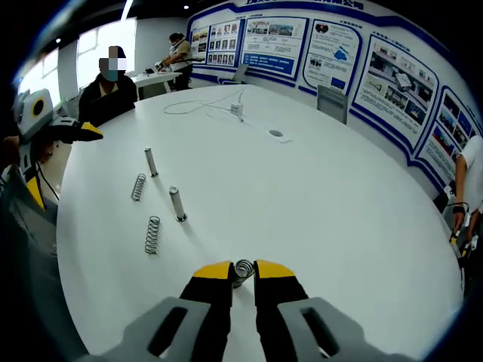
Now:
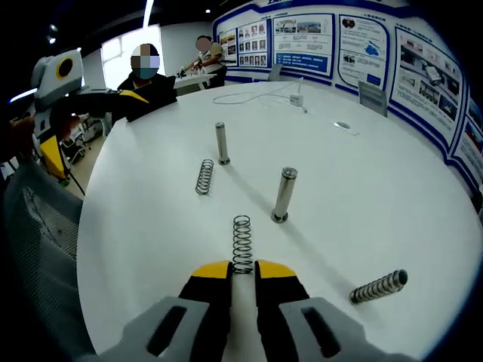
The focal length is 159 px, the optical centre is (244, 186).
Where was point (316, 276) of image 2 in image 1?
[201, 262]
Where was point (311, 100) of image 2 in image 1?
[254, 108]
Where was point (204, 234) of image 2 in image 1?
[134, 228]
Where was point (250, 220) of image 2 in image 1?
[160, 220]
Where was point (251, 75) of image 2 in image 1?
[218, 74]
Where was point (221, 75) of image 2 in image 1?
[186, 73]
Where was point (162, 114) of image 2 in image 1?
[120, 122]
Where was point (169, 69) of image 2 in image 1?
[140, 64]
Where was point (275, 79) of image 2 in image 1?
[239, 79]
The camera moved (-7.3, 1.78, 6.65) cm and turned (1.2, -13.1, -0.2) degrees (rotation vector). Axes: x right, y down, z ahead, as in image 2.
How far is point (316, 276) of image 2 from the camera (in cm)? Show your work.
Match in image 1: (201, 262)
Lens distortion: too large to triangulate
Depth by eye ~ 10.8 cm
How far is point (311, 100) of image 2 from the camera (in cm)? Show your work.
Match in image 1: (254, 108)
Lens distortion: too large to triangulate
Depth by eye ~ 51.6 cm
